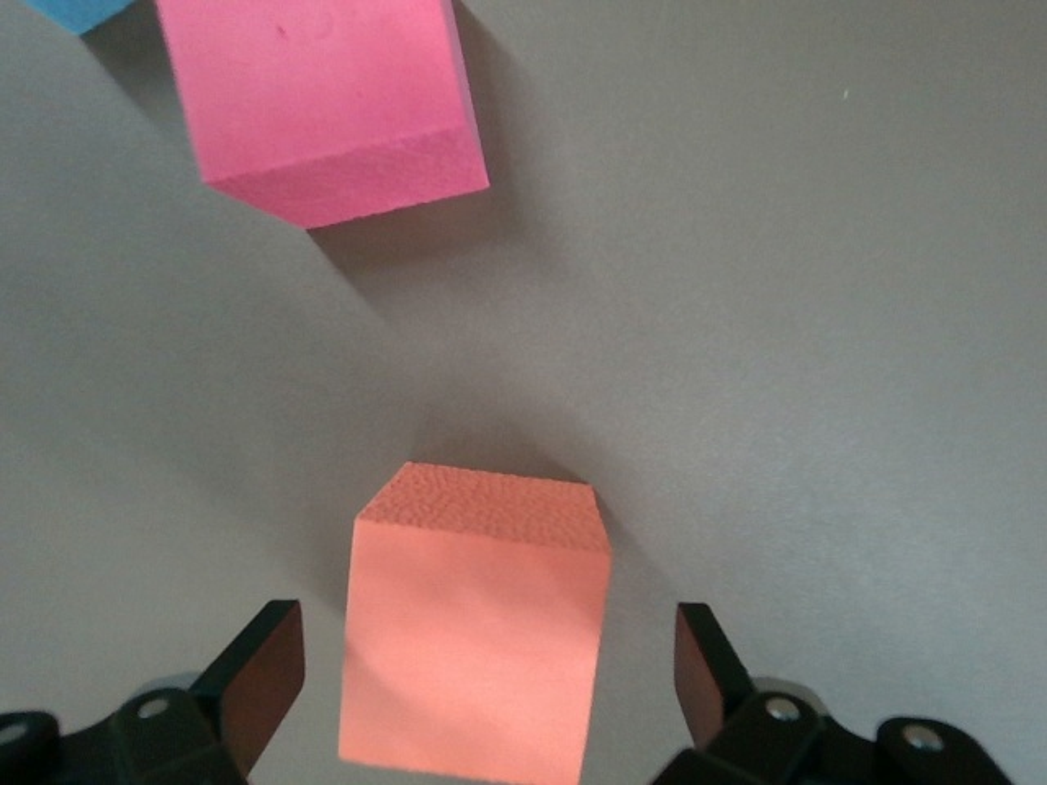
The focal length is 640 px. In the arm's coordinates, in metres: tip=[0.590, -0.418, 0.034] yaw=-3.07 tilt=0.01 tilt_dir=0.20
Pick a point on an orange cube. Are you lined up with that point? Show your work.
Orange cube: at (471, 638)
Where the gripper would land: (488, 639)
Gap right in the image: about -0.002 m
Gap up in the image: about 0.010 m
Image right, in the arm's axes = (cos(yaw), sin(yaw)) = (cos(-3.07), sin(-3.07)) = (-0.997, -0.072)
Image up, in the arm's axes = (-sin(yaw), cos(yaw)) = (0.072, -0.997)
Move = gap right * image right + gap up * image up = -0.002 * (-0.997, -0.072) + 0.010 * (0.072, -0.997) = (0.003, -0.010) m
Goal = tip + move = (0.590, -0.418) + (0.003, -0.010) = (0.593, -0.428) m
Length of the move = sqrt(0.003^2 + (-0.010)^2) = 0.010 m
Lined up (within 0.02 m)? 0.010 < 0.02, so yes
